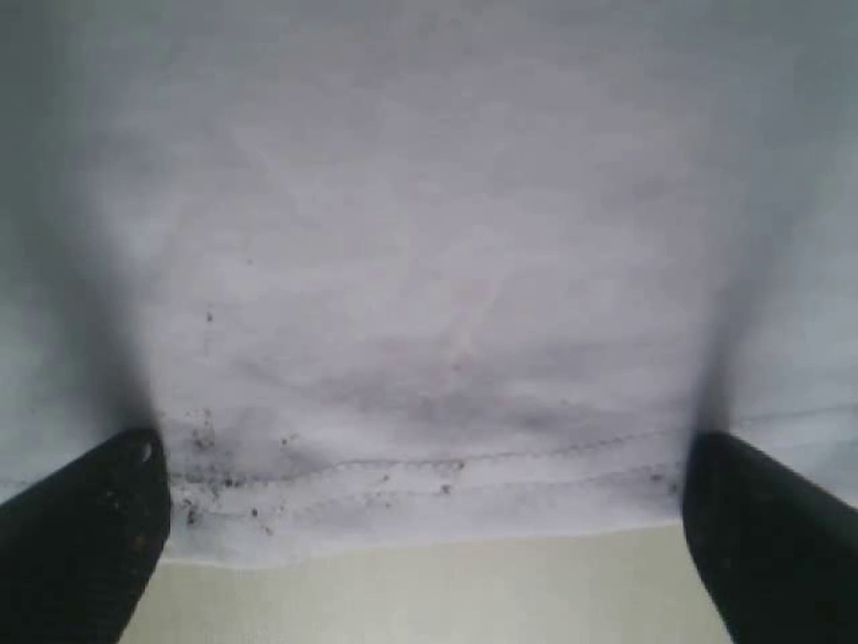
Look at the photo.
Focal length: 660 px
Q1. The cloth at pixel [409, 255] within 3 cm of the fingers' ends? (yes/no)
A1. no

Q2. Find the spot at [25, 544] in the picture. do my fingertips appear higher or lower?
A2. higher

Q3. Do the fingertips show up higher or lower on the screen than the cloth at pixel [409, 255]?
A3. lower

